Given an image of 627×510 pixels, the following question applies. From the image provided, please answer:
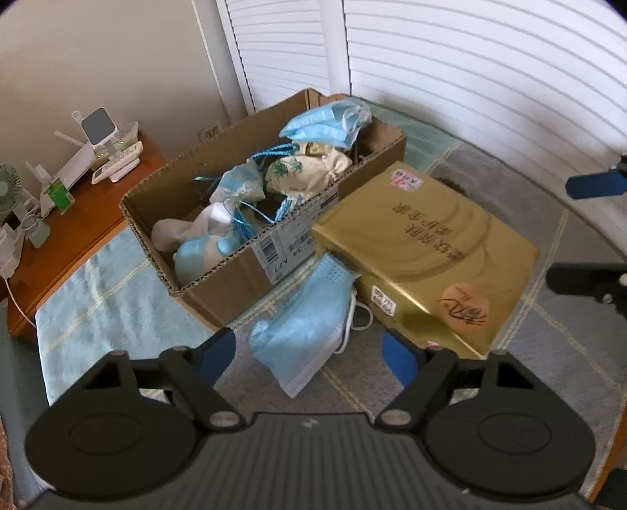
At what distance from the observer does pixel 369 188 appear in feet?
0.64

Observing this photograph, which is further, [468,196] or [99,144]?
[99,144]

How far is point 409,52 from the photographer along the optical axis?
0.29 m

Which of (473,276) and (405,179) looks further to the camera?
(405,179)

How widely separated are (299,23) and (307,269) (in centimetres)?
50.8

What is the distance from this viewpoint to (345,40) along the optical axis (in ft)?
1.15

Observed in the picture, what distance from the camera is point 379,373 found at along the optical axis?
18.4cm

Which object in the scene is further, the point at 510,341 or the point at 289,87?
the point at 289,87

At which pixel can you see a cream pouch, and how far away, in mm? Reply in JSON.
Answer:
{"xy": [310, 173], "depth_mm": 259}

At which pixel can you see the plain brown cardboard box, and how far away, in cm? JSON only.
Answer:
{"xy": [235, 275], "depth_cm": 18.5}

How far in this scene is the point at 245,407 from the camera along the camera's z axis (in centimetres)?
18.2

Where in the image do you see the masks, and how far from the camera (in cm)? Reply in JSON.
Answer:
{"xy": [327, 124], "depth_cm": 22.3}

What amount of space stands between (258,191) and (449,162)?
0.681ft

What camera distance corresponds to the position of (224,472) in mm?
43

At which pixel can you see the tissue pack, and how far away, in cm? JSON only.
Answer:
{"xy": [427, 251], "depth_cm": 16.0}

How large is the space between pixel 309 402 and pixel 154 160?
54.7cm

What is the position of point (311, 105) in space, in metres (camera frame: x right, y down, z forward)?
(0.001, -0.175, 0.290)

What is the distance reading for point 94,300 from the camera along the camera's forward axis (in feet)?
0.82

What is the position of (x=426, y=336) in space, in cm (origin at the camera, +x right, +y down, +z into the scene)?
(6.8, 4.3, 15.9)

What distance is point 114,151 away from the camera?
51.2 centimetres

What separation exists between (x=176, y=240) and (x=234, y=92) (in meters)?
0.76

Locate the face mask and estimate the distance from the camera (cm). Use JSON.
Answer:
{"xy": [310, 318], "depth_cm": 17.0}
